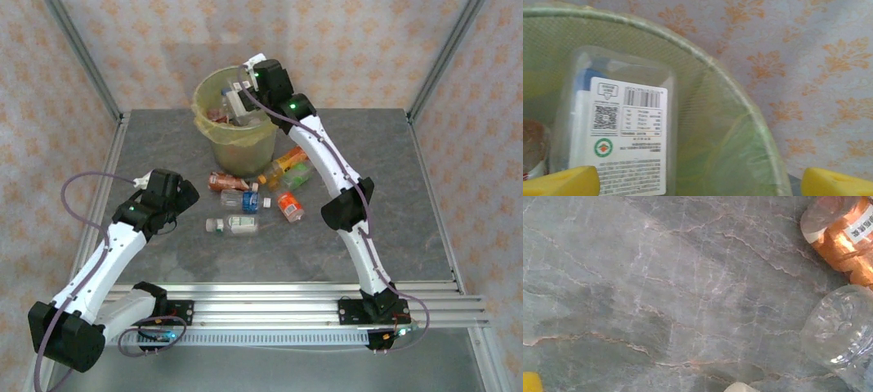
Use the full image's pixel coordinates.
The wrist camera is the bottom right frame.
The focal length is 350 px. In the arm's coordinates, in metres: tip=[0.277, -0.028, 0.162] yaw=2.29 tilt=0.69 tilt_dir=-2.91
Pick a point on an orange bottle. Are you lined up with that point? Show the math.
Orange bottle: at (871, 247)
Where the gripper would land if lowered vertically: (633, 334)
Gap right in the image: about 0.148 m
Gap up in the image: about 0.057 m
Image right, in the arm's axes = (cos(yaw), sin(yaw)) = (cos(2.29), sin(2.29)) = (-0.659, 0.752)
Image up, in the arm's axes = (-sin(yaw), cos(yaw)) = (-0.752, -0.659)
Move = gap right * image right + gap up * image up = 0.148 * (-0.659, 0.752) + 0.057 * (-0.752, -0.659) = (-0.140, 0.074) m
New position = tip + move = (0.277, -0.028) + (-0.140, 0.074) = (0.137, 0.046) m
Length of the move = sqrt((-0.140)^2 + 0.074^2) = 0.158 m
Lined up (within 0.02 m)? 0.158 >= 0.02, so no
